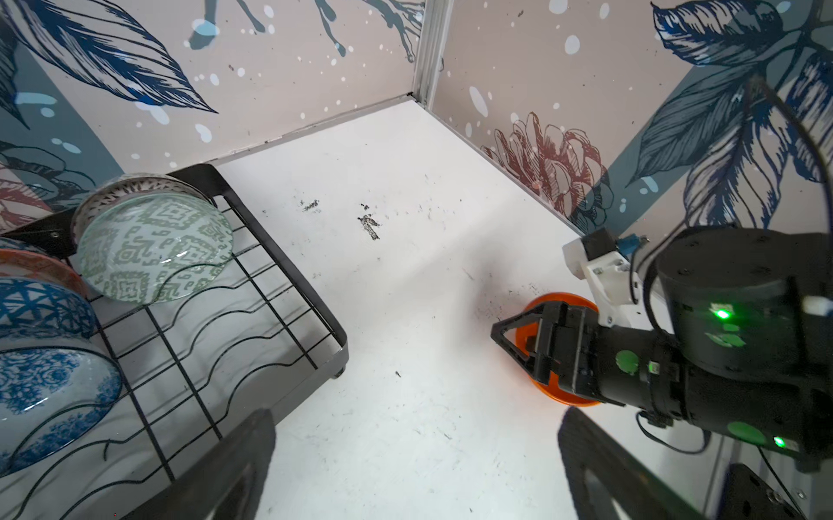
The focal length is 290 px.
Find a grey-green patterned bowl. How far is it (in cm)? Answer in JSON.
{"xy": [160, 233], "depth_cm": 32.0}
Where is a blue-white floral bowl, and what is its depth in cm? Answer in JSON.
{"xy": [70, 378], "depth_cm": 24.5}
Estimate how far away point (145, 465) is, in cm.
25.1
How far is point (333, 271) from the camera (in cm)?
38.4
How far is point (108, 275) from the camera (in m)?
0.278
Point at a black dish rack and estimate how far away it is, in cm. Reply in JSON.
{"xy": [302, 343], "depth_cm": 32.8}
